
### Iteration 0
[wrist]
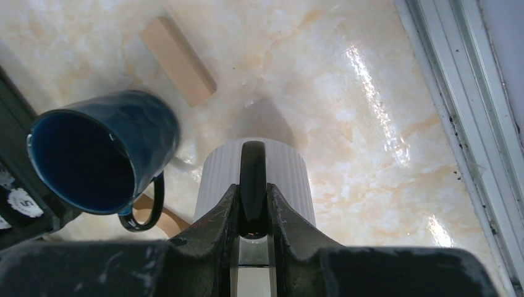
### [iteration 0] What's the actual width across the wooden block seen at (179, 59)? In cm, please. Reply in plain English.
The width across the wooden block seen at (179, 59) works out to 3.1 cm.

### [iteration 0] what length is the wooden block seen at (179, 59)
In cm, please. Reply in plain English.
At its longest, the wooden block seen at (179, 59) measures roughly 7.5 cm.


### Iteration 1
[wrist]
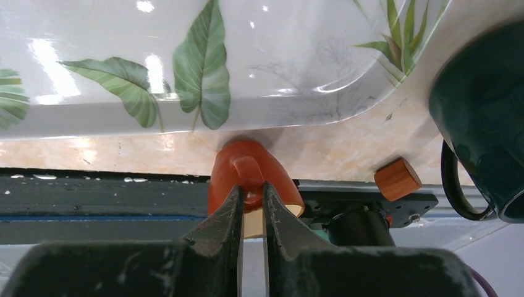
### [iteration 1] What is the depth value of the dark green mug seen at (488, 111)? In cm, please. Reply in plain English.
The z-distance from the camera to the dark green mug seen at (488, 111) is 13.9 cm.

